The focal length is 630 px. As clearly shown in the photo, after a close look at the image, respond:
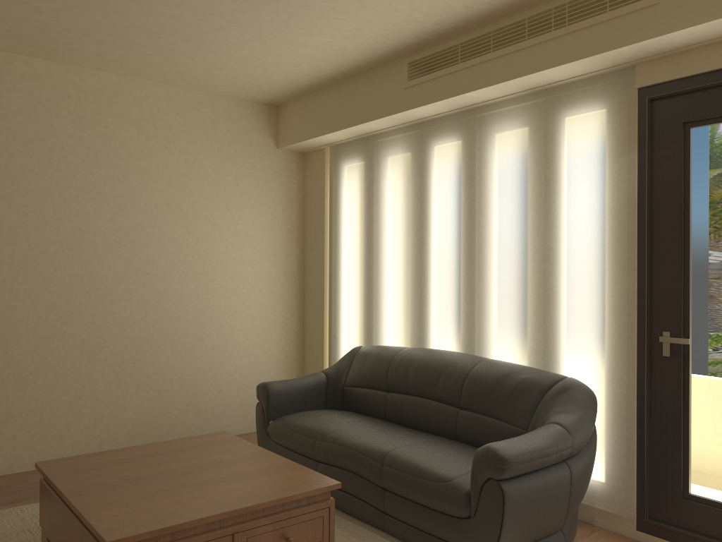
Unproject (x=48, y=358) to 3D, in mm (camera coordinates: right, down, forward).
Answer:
(-2309, 643, 4618)

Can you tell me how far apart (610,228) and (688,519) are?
1.57 metres

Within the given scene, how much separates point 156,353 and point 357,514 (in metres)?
2.33

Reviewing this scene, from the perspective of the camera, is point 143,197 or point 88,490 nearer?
point 88,490

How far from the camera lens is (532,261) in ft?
12.9

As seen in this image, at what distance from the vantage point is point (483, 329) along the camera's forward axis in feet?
13.9

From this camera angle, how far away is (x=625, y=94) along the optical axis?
3461 millimetres

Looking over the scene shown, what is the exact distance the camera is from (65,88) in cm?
469

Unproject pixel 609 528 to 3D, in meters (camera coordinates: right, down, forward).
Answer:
(1.41, 1.45, 3.54)

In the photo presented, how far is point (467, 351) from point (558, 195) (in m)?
1.25

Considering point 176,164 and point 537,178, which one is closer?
point 537,178

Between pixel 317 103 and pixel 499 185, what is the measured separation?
1.94 metres

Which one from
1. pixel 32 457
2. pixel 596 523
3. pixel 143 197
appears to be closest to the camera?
pixel 596 523

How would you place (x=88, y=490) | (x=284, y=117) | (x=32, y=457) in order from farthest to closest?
(x=284, y=117)
(x=32, y=457)
(x=88, y=490)

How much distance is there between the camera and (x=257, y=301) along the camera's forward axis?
5.70 metres

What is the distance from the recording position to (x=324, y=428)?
13.1 ft

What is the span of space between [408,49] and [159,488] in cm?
319

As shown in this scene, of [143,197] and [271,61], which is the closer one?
[271,61]

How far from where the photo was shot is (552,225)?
151 inches

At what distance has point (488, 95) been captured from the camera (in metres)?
4.05

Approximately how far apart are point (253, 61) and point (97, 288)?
6.91ft

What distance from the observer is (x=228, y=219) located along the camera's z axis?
217 inches

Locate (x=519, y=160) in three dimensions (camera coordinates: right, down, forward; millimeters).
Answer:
(1018, -709, 4020)
